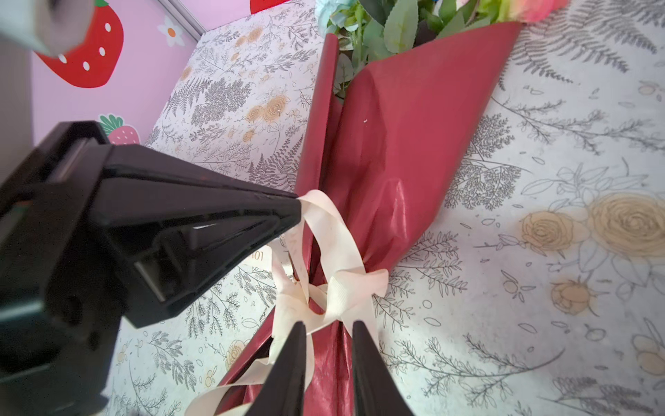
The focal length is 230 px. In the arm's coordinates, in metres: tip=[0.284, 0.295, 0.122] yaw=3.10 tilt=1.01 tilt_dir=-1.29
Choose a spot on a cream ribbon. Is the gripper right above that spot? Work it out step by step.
Cream ribbon: at (334, 231)
Where the gripper would land: (388, 331)
Error right in the picture ≈ -0.003 m
Error up in the picture ≈ 0.047 m
Picture right, in the arm's axes = (cos(yaw), sin(yaw)) = (cos(3.10), sin(3.10)) = (-0.999, 0.042)
Picture up, in the arm's axes = (-sin(yaw), cos(yaw)) = (-0.042, -0.999)
Move = error right × picture right + error up × picture up = -0.003 × (-0.999, 0.042) + 0.047 × (-0.042, -0.999) = (0.001, -0.047) m
Goal = tip + move = (0.284, 0.295) + (0.001, -0.047) = (0.285, 0.248) m
Distance to move = √(0.001² + (-0.047)²) = 0.047 m
Lined up (within 0.02 m)? 0.047 ≥ 0.02, so no
